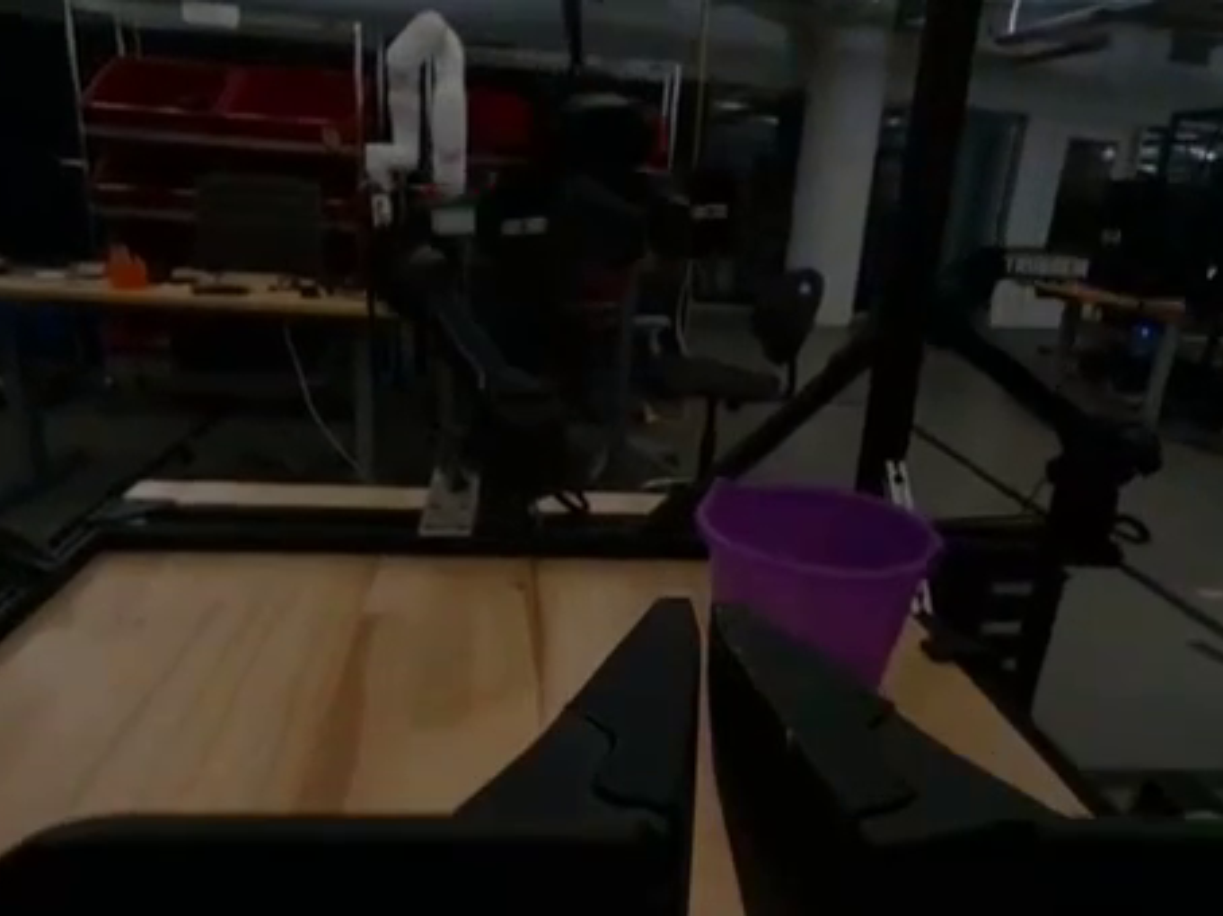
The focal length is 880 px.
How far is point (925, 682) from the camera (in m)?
0.665
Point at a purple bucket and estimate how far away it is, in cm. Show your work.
Location: (836, 604)
Opposite edges: (698, 511), (909, 607)
Apparent size = sqrt((909 - 698)^2 + (607 - 511)^2) = 232 px
Real size: about 15.0 cm
Depth = focal length * real size / apparent size = 880 * 15.0 / 232 = 56.9 cm
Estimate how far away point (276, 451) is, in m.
3.732
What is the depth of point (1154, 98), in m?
5.086
